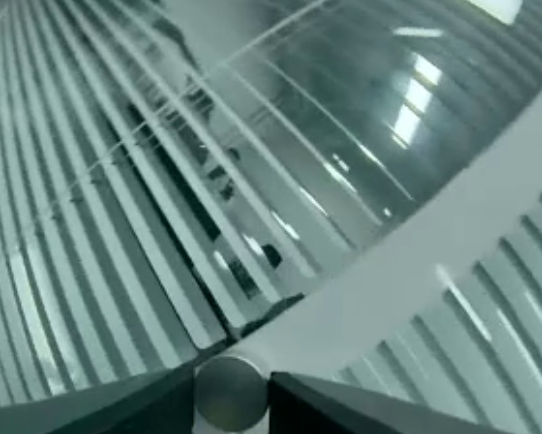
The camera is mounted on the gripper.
Query: Looking at this photo, is pixel <254, 390> farther from the camera than pixel <134, 388>? (yes/no)
Result: yes
Query: what depth is the small round metal knob @ <231, 392> at
Result: approx. 0.092m
Query: From the camera, how far is pixel <248, 407>?
Result: approx. 0.092m
Query: How far off is pixel <204, 407> from whoever took this picture?
Result: approx. 0.090m
Query: How far into the scene is pixel <120, 396>, counting from the camera?
Result: approx. 0.065m
Query: How long would a straight line from the small round metal knob @ <231, 392> to pixel <204, 407> be?
Result: approx. 0.012m
Query: how far away is pixel <248, 407> from pixel <120, 396>
Result: approx. 0.047m
